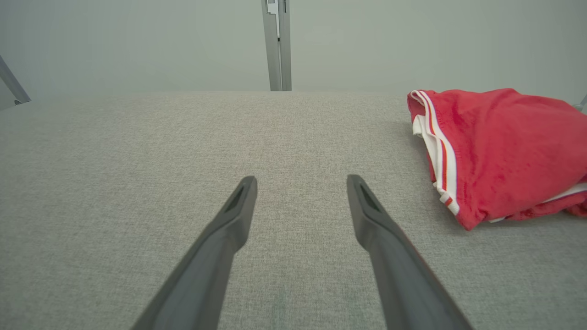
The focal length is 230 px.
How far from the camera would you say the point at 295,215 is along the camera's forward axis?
7.77 inches

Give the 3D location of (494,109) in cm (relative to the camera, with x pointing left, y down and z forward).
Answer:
(-20.8, -5.6, 22.3)

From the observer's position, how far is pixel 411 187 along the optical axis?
0.722ft

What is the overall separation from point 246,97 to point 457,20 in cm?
54.0

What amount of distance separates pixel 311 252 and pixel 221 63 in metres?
0.645

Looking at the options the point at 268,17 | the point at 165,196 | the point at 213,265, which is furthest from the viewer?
the point at 268,17

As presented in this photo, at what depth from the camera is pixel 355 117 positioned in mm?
320

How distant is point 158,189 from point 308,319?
18.0 centimetres

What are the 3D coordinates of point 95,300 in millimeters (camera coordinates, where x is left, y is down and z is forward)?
(140, 97, 153)

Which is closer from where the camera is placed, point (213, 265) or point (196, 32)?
point (213, 265)

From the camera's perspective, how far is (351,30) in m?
0.567

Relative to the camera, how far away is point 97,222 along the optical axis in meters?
0.197

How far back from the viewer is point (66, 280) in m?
0.163

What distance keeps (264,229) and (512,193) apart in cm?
20.1

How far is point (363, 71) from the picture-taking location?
2.051 feet

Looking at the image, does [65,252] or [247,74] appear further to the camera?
[247,74]

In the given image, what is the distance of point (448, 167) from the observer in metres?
0.203

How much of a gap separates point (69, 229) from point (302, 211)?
20.9 cm

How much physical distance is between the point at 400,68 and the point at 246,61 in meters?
0.431

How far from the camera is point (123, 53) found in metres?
0.659

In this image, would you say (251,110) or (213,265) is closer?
(213,265)

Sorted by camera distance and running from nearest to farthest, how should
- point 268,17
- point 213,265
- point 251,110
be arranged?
point 213,265 → point 251,110 → point 268,17

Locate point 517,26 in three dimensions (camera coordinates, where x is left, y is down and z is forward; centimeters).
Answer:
(-53.1, -32.7, 49.4)
